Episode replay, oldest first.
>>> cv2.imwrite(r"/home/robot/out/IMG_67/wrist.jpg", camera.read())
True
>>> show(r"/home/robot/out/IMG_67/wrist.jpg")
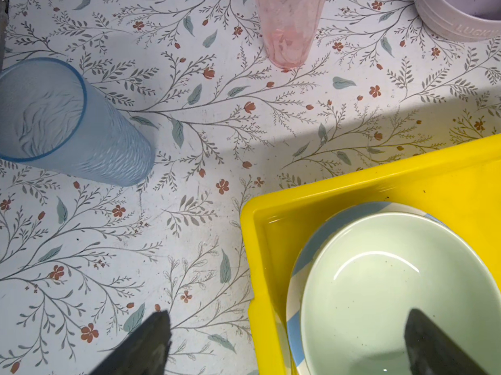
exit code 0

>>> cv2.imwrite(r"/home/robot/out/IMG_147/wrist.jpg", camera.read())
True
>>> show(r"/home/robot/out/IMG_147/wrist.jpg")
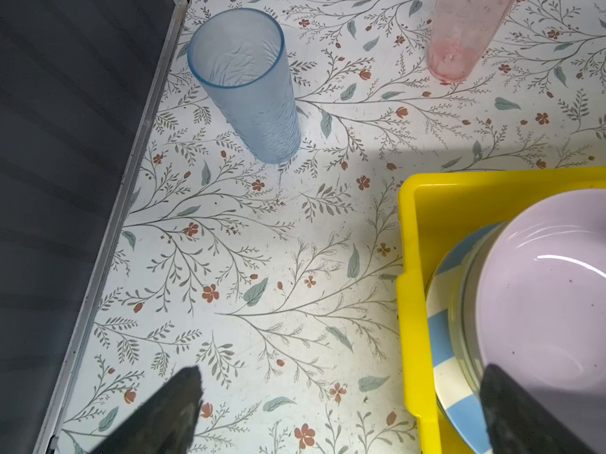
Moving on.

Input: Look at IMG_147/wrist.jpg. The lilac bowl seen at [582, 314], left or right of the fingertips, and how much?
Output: 17.9 centimetres to the right
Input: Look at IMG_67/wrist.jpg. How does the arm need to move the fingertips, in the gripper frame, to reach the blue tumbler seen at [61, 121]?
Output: 22.5 centimetres to the left, 0.5 centimetres up, 21.1 centimetres forward
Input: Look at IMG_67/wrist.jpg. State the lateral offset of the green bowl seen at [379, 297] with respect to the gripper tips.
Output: 9.2 centimetres to the right
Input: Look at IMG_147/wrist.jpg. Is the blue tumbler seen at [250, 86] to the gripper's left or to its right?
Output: left
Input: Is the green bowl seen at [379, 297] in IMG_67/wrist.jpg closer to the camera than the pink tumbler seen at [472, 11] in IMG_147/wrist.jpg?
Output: yes
